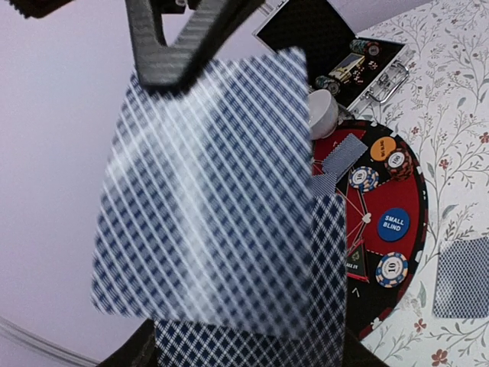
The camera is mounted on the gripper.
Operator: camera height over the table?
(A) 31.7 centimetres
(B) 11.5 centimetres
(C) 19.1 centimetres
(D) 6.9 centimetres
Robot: (A) 31.7 centimetres
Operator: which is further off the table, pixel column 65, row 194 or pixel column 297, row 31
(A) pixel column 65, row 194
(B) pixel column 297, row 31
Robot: (A) pixel column 65, row 194
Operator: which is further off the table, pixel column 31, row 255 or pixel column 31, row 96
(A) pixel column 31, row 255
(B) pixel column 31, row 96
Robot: (B) pixel column 31, row 96
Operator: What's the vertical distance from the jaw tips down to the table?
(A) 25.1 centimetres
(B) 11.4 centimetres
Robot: (A) 25.1 centimetres
